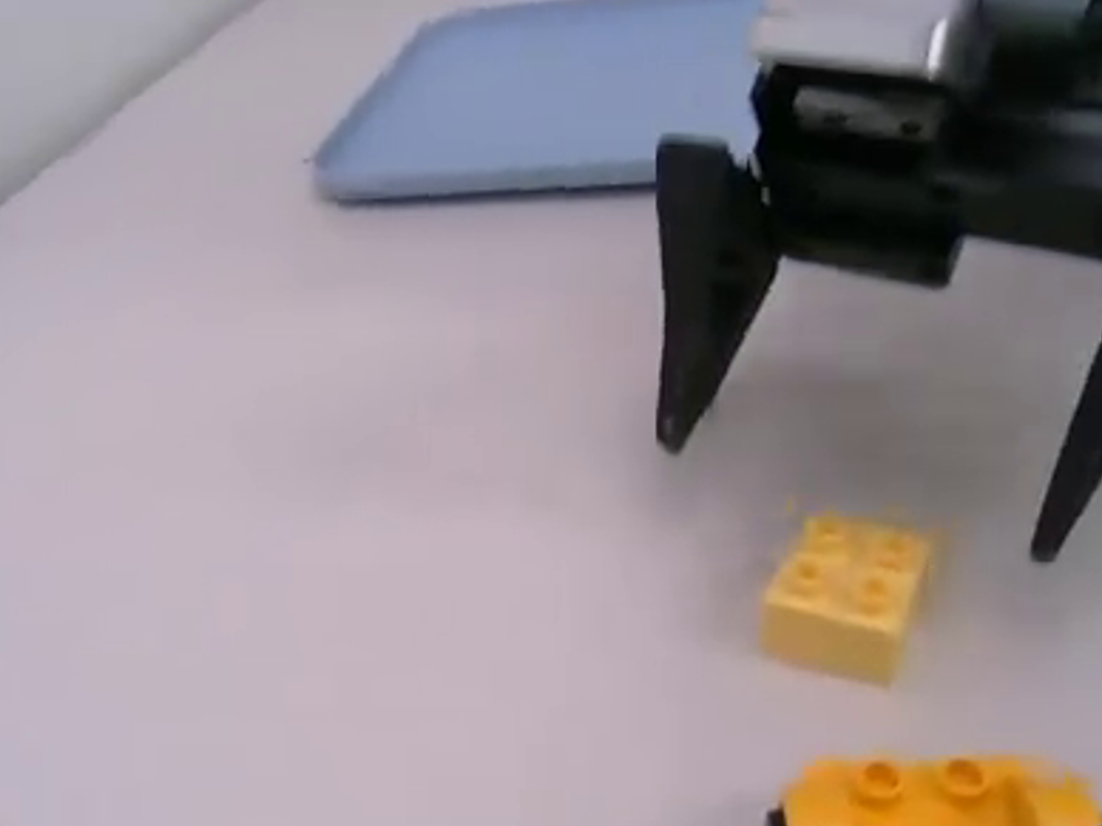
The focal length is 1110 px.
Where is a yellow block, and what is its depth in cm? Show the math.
Pixel: (844, 591)
Opposite edges: (778, 579), (913, 612)
Apparent size = sqrt((913 - 778)**2 + (612 - 579)**2) = 139 px
Physical size ~ 3.2 cm
Depth = focal length * physical size / apparent size = 1110 * 3.2 / 139 = 25.6 cm
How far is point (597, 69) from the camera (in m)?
0.628
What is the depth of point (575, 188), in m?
0.506
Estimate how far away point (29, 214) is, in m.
0.573
